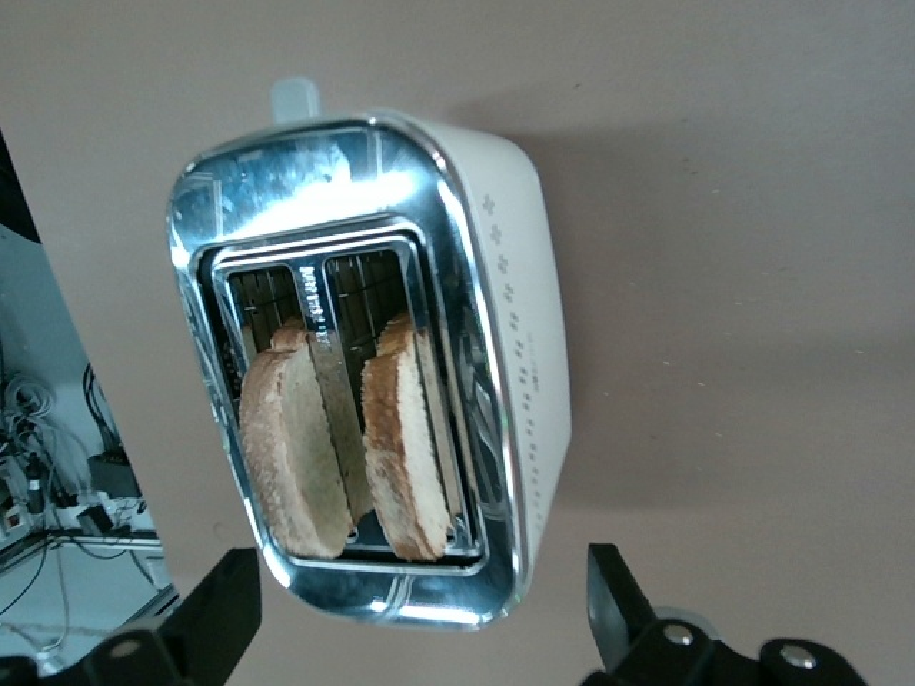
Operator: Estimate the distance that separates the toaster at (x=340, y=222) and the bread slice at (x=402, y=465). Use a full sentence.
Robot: In the real scene, the toaster at (x=340, y=222) and the bread slice at (x=402, y=465) are separated by 9.9 cm, point to point.
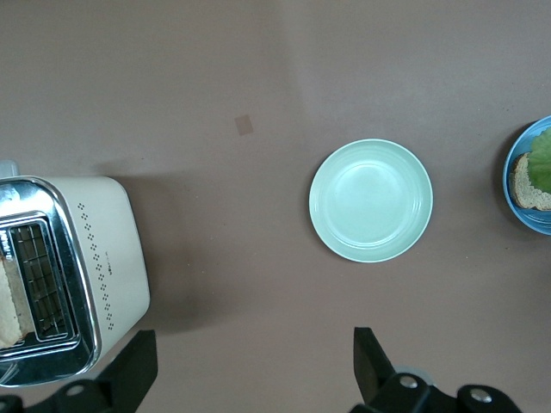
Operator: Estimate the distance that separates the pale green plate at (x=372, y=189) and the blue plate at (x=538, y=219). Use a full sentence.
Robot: In the real scene, the pale green plate at (x=372, y=189) and the blue plate at (x=538, y=219) are separated by 27.8 cm, point to point.
